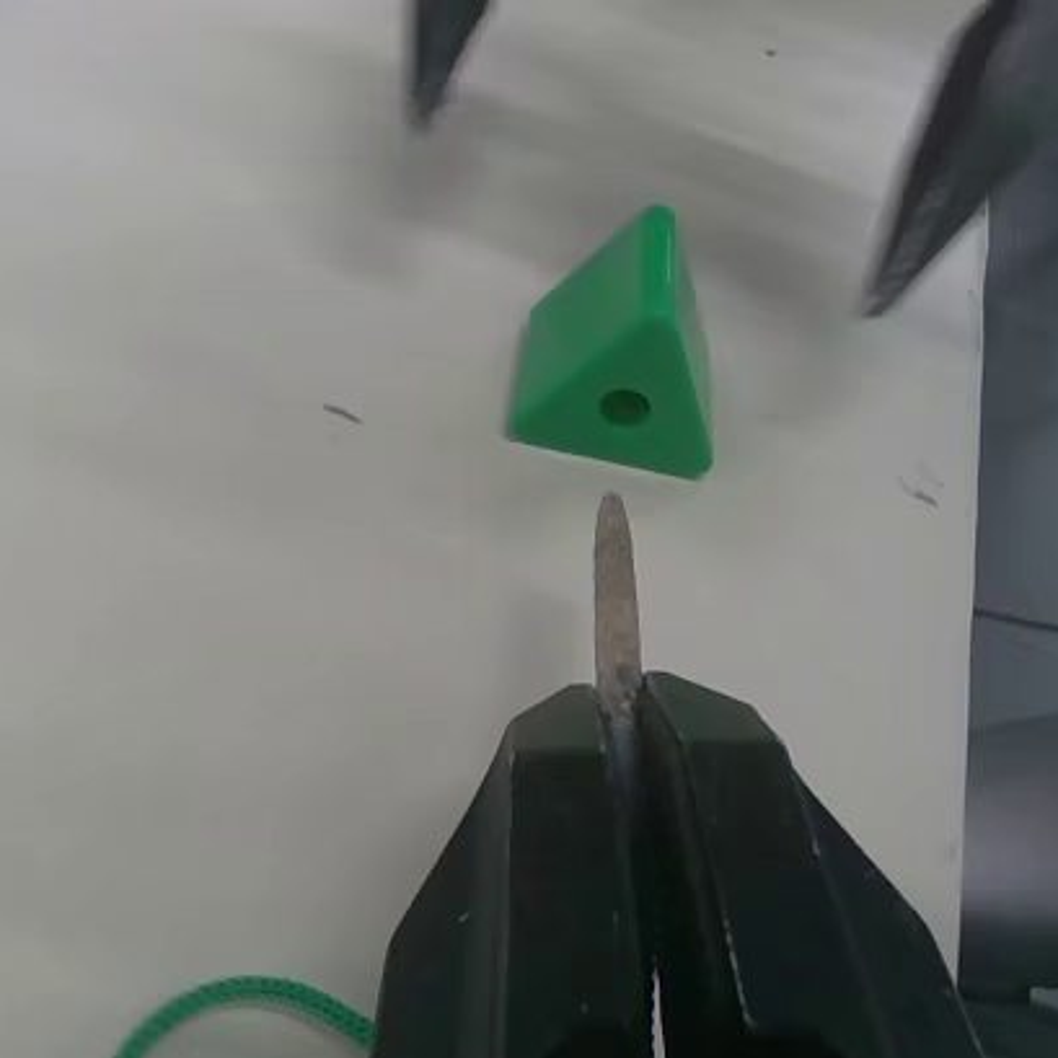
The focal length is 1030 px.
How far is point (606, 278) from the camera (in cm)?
15.6
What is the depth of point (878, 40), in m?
0.268
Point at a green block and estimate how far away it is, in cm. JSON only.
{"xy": [614, 360], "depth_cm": 14.6}
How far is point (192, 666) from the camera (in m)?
0.126
